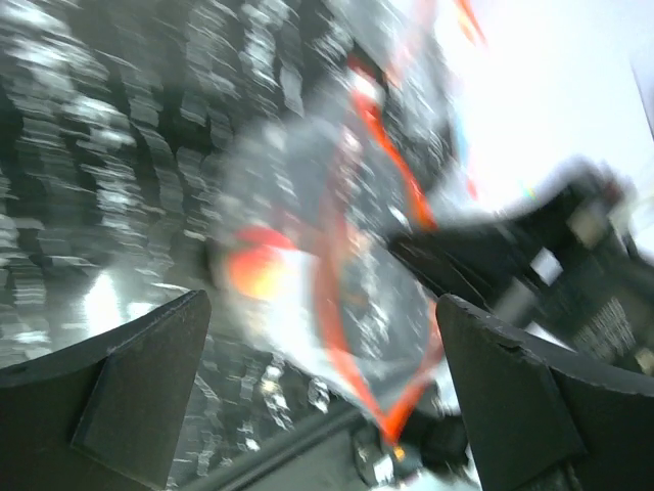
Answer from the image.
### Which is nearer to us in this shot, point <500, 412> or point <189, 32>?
Point <500, 412>.

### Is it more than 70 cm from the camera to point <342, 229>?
No.

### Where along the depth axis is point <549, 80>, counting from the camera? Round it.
Roughly 65 cm.

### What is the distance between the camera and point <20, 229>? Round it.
Roughly 32 cm.

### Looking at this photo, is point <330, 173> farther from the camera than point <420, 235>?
Yes.

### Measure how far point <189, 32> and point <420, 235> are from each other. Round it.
Roughly 34 cm.

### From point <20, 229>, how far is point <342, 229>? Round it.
Roughly 35 cm.

